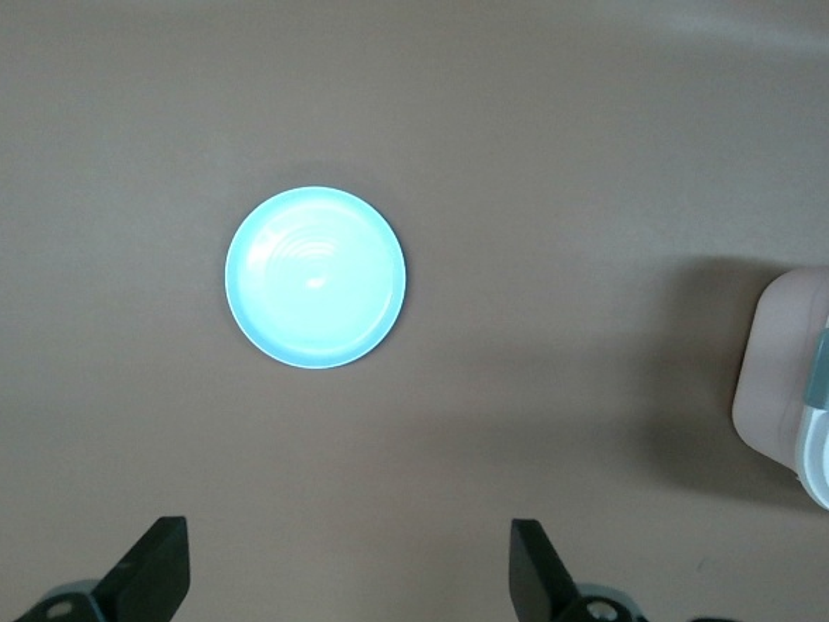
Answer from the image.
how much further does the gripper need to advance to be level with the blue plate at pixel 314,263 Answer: 416 millimeters
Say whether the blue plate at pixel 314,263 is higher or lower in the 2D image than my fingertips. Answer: higher
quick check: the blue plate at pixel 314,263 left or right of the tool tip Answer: left
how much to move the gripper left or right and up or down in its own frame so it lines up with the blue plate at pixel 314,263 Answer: 62 millimeters to the left, 110 millimeters up
